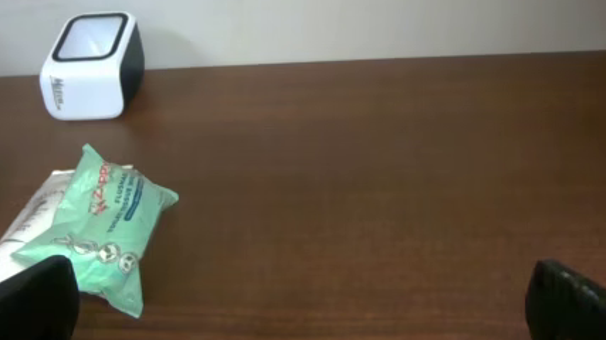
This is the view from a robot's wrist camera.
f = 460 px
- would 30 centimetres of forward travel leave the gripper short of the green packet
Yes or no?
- no
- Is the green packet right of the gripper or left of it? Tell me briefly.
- I'm going with left.
